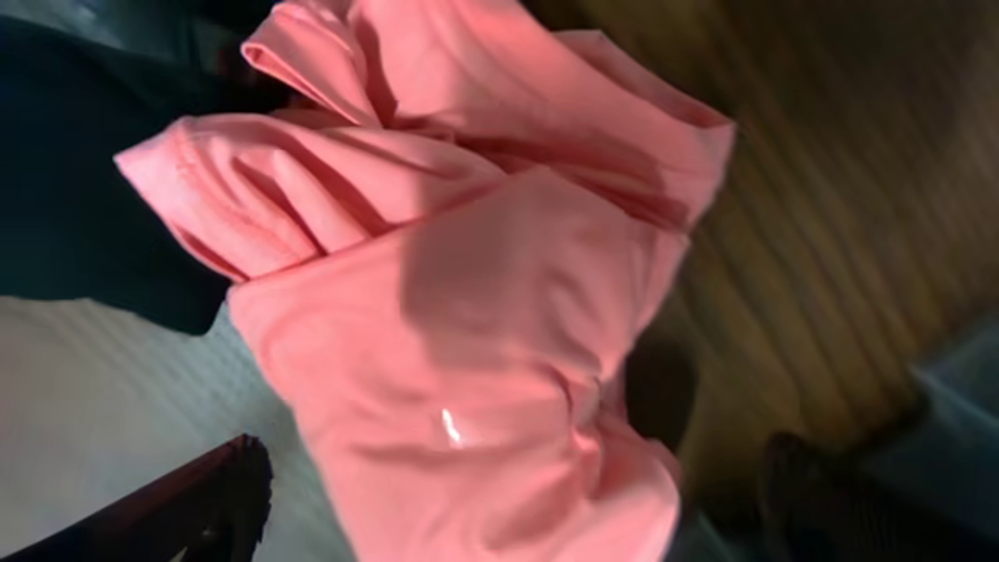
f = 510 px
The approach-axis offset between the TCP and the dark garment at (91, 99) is 6.6 cm.
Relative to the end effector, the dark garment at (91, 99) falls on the left.
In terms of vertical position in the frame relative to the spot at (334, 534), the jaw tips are further up.
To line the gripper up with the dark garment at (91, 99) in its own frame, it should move 10.6 cm left and 5.8 cm up.
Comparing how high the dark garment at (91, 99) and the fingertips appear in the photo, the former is higher.
